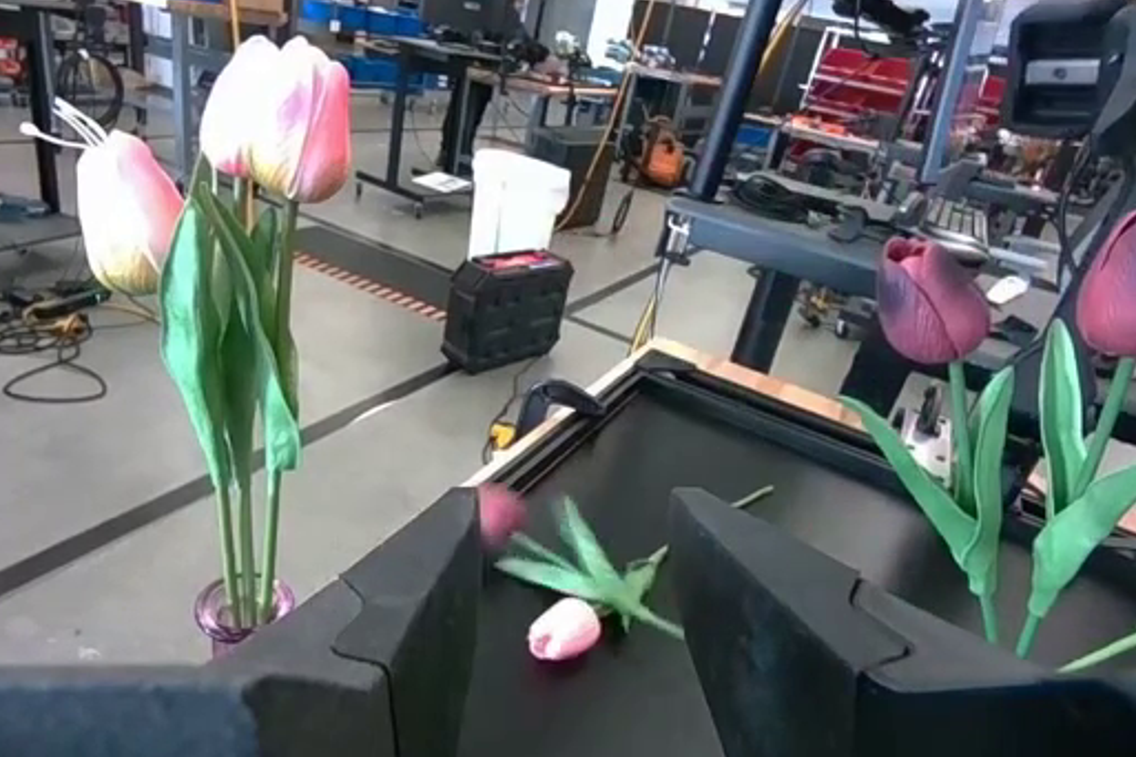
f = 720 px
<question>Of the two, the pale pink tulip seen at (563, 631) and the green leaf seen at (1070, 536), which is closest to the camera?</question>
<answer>green leaf</answer>
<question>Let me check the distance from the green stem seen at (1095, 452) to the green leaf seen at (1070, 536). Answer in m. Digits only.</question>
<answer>0.034</answer>
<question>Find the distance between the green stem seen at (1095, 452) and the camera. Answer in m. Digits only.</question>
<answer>0.265</answer>
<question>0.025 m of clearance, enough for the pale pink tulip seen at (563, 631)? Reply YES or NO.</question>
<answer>NO</answer>
